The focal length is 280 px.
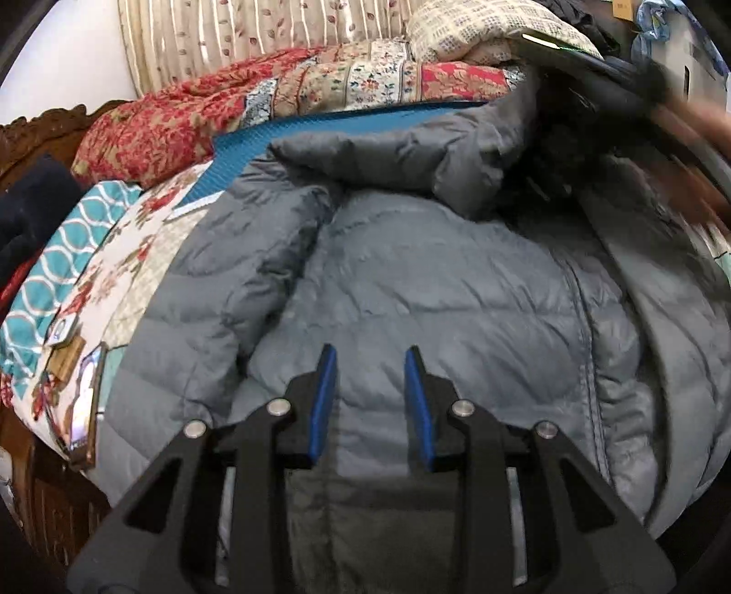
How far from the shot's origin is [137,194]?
0.595 meters

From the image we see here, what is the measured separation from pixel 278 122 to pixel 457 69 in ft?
1.570

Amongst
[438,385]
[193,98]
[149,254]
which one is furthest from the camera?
[193,98]

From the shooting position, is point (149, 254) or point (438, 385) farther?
point (149, 254)

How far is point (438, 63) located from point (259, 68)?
0.658 meters

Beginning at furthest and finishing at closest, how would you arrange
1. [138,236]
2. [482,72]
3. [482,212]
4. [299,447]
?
[482,72]
[138,236]
[482,212]
[299,447]

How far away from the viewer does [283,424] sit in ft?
0.242

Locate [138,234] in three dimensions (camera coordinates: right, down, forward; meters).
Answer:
(-0.474, -0.115, 0.430)

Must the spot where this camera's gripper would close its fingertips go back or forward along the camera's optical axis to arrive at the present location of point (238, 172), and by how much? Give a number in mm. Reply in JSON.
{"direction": "forward", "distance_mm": 356}

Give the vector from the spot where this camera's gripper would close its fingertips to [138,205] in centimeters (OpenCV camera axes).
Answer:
(-63.8, -26.8, 43.2)

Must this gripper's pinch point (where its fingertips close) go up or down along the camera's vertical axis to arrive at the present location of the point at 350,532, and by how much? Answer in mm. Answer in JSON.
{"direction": "down", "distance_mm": 89}

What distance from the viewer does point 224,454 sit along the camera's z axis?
64 millimetres

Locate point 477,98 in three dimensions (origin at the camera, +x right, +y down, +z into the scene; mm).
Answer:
(271, -476, 543)

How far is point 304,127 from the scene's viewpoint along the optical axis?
0.580 meters

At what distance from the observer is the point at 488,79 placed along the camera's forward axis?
52.7cm

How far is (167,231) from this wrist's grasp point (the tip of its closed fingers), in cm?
44.8

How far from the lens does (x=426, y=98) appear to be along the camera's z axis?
1.814 feet

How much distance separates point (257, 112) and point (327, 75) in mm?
199

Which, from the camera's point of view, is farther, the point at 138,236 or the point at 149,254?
the point at 138,236

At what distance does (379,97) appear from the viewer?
559 millimetres

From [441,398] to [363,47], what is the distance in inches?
44.87

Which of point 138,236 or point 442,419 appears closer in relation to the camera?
point 442,419

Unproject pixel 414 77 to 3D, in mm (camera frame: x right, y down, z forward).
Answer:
(111, -516, 537)

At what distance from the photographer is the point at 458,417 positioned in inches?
2.93

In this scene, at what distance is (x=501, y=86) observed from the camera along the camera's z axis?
20.77 inches

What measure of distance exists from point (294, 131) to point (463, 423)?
0.677 metres

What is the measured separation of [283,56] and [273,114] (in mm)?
533
